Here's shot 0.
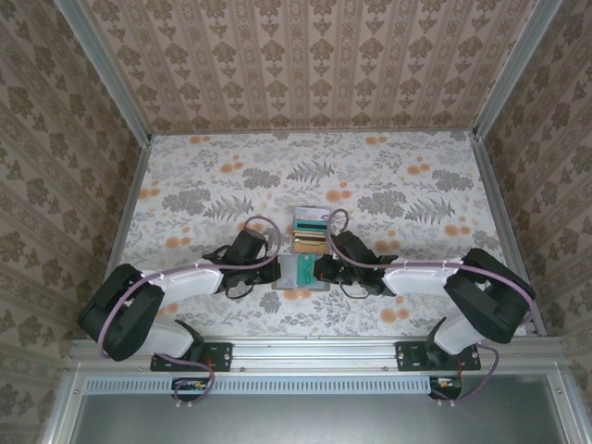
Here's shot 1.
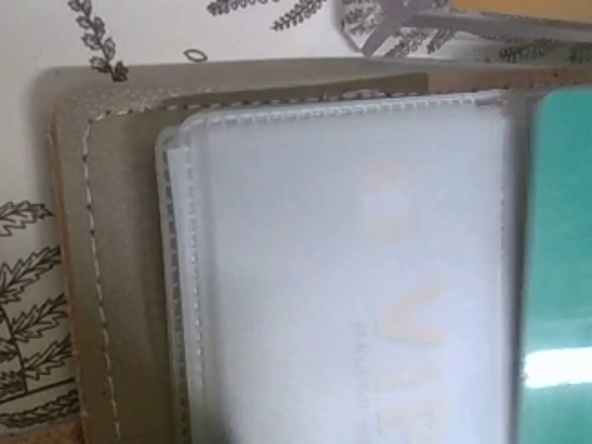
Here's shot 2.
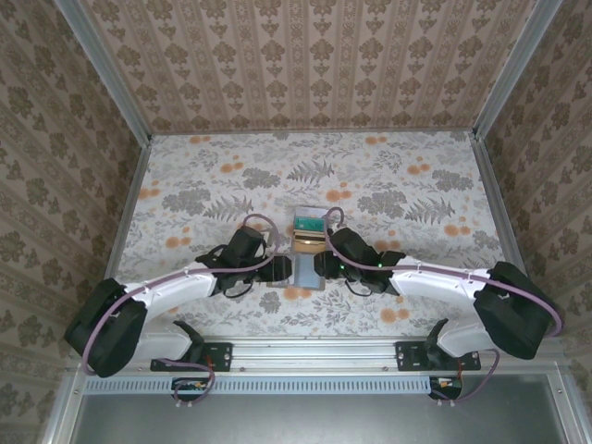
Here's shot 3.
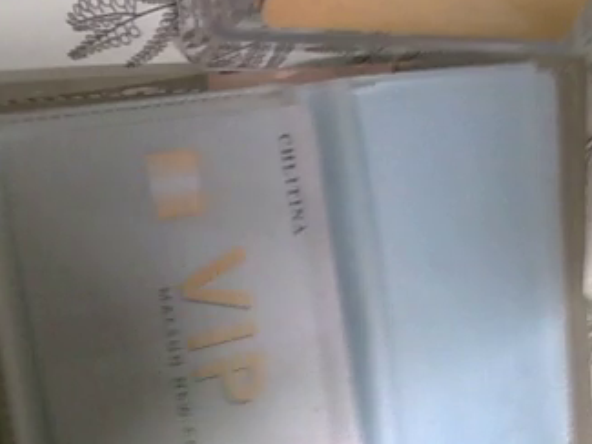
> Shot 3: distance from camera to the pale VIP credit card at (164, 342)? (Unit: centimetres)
11.7
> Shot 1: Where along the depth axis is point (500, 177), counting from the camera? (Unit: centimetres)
10.7
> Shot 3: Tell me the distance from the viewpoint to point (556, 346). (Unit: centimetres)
18.2
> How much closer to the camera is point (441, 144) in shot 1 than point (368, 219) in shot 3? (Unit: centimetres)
4.0
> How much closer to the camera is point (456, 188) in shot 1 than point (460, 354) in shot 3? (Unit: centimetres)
5.2
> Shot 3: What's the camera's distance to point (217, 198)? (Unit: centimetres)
12.5
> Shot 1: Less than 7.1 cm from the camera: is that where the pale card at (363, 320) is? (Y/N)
N
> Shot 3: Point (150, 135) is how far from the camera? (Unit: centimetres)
11.8
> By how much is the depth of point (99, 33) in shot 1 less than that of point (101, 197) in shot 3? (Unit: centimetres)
2.6
